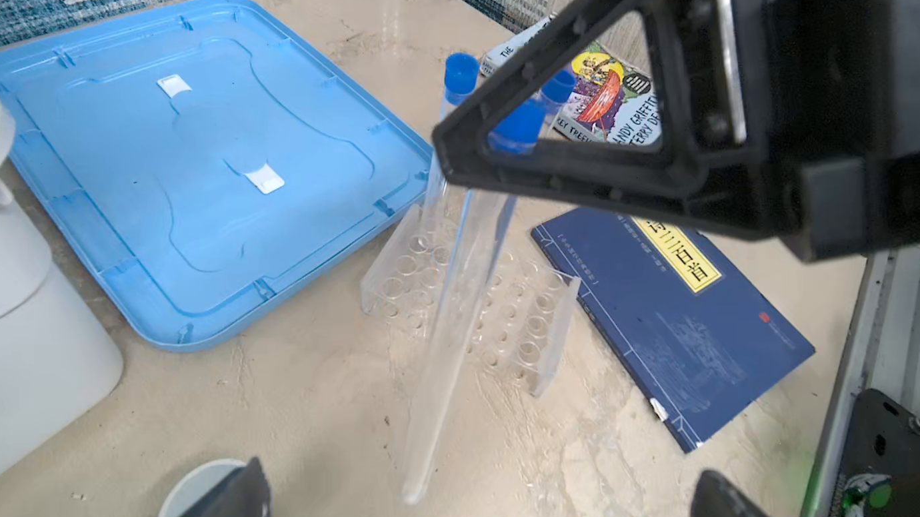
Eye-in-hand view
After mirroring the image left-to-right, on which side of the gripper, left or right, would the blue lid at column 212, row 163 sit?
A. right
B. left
A
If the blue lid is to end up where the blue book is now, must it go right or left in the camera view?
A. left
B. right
B
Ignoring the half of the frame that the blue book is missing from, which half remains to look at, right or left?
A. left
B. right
B
